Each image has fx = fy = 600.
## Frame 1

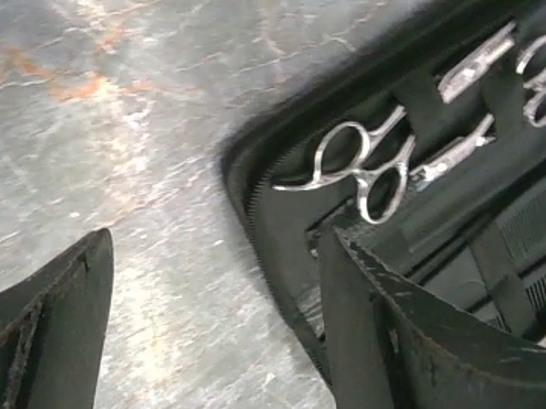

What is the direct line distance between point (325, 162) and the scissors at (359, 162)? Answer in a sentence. Measured in 3D, the distance from point (325, 162) to the scissors at (359, 162) is 1.5 centimeters.
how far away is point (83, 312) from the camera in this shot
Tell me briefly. The scene depth at point (83, 312) is 11.5 centimeters.
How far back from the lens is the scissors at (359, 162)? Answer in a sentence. The scissors at (359, 162) appear at a camera distance of 23.9 centimeters.
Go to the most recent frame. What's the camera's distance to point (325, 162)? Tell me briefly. Looking through the camera, point (325, 162) is about 23.1 centimeters away.
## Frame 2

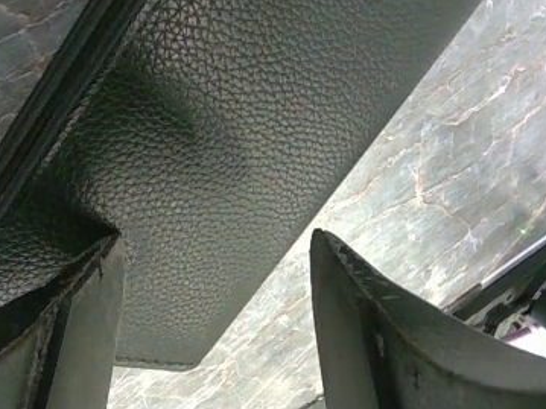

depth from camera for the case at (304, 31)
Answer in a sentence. Seen from the camera, the case at (304, 31) lies at a depth of 14.9 centimeters.
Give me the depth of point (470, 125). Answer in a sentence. Seen from the camera, point (470, 125) lies at a depth of 27.9 centimeters.
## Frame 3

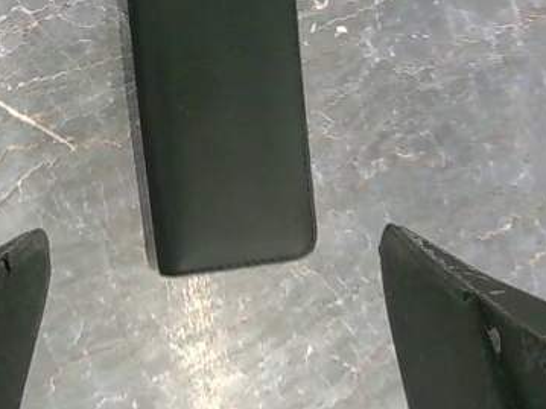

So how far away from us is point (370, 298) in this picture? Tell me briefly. The picture puts point (370, 298) at a depth of 45.9 centimeters.
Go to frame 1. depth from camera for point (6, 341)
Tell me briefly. The range from the camera to point (6, 341) is 8.0 centimeters.
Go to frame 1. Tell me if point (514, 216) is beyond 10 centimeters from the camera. yes
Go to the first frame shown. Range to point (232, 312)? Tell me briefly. Along the camera's viewing axis, point (232, 312) is 26.6 centimeters out.
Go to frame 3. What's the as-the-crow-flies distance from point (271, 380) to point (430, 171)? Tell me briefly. The distance of point (271, 380) from point (430, 171) is about 20.1 centimeters.
